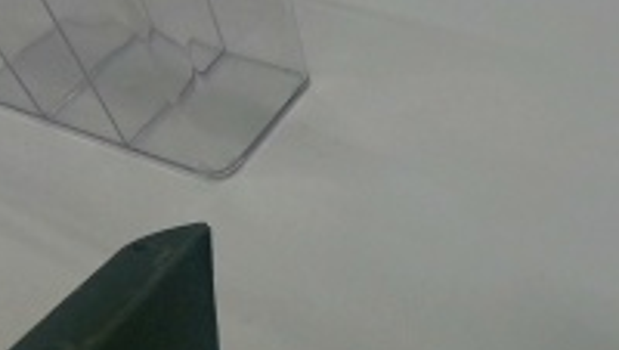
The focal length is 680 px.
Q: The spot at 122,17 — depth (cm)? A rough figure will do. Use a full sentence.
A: The distance between the lens and the spot at 122,17 is 19cm.
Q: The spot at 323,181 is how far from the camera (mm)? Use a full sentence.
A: The spot at 323,181 has a depth from the camera of 229mm.
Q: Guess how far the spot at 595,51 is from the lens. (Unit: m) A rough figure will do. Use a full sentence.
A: The range from the camera to the spot at 595,51 is 0.25m.
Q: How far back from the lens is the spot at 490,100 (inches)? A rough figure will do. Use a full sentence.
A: The camera sees the spot at 490,100 at a depth of 9in.
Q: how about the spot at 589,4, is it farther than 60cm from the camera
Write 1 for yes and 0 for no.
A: 0
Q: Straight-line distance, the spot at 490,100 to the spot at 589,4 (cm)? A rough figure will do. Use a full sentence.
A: From the spot at 490,100 to the spot at 589,4 it is 7cm.
